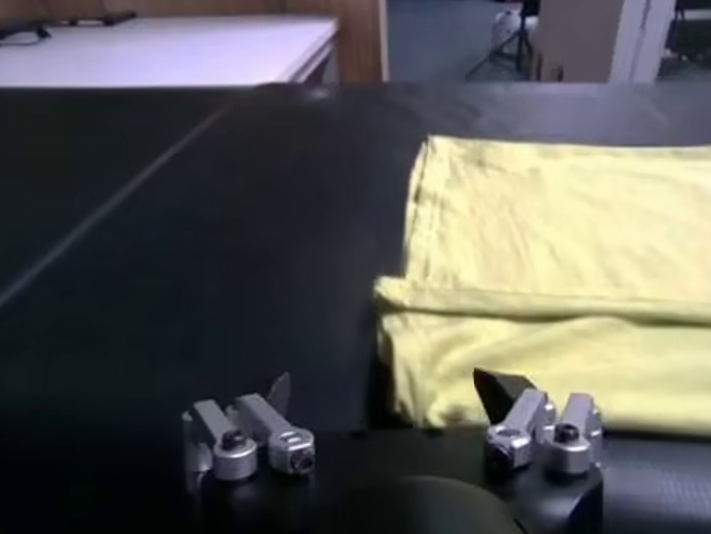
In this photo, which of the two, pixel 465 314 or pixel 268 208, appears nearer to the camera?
pixel 465 314

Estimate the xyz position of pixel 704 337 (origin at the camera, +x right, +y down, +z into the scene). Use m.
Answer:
(0.191, 0.038, 0.269)

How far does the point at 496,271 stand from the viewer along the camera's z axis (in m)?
0.331

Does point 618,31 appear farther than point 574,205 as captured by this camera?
Yes

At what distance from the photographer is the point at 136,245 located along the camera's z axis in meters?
0.397

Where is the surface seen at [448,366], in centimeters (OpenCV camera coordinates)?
(4.9, 5.2, 26.2)

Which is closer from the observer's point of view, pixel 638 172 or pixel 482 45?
pixel 638 172

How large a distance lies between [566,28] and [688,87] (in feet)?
3.290

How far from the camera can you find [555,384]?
10.52 inches

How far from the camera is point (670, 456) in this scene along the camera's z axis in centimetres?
21.8

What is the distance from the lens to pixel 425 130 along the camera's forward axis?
54.3 cm

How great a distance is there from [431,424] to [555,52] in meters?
1.618

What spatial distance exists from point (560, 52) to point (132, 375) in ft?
5.276

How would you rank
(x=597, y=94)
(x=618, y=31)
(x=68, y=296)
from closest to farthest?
(x=68, y=296), (x=597, y=94), (x=618, y=31)

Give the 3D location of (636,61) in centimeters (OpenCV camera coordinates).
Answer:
(65.7, -47.7, 114.6)

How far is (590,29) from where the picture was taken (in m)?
1.276

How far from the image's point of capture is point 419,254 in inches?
13.61

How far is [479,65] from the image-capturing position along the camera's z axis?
3.442m

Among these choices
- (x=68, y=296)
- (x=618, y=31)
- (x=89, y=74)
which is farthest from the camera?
(x=618, y=31)

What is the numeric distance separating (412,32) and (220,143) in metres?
4.191

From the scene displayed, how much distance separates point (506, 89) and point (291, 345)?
48.7 centimetres

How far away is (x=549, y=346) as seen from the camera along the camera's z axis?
0.271m

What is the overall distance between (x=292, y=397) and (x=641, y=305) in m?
0.204
